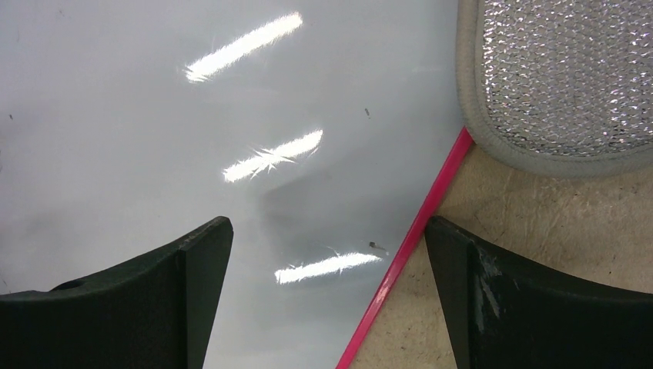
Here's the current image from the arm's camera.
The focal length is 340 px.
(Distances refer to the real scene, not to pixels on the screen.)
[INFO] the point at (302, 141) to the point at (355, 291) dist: 3.1 inches.
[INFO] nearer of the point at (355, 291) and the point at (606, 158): The point at (606, 158).
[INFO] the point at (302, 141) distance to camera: 6.1 inches.
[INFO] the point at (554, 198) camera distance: 5.3 inches.
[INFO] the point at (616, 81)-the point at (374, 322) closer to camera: The point at (616, 81).
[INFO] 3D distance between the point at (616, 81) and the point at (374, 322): 5.6 inches.
